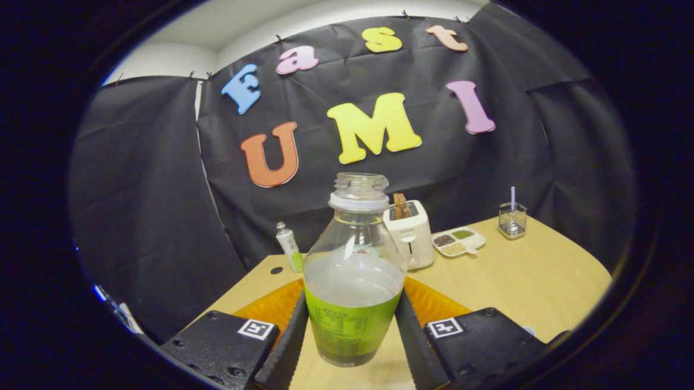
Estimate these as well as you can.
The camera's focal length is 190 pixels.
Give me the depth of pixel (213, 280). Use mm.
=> Around 705 mm.
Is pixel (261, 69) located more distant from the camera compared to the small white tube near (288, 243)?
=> Yes.
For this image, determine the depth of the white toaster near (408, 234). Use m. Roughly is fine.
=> Around 0.46 m.
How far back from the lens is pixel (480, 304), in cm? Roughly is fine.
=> Around 26 cm.
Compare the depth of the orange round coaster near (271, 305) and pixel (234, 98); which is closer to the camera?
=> The orange round coaster near (271, 305).
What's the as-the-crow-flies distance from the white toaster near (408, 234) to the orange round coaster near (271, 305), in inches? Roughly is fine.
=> Around 17 in.
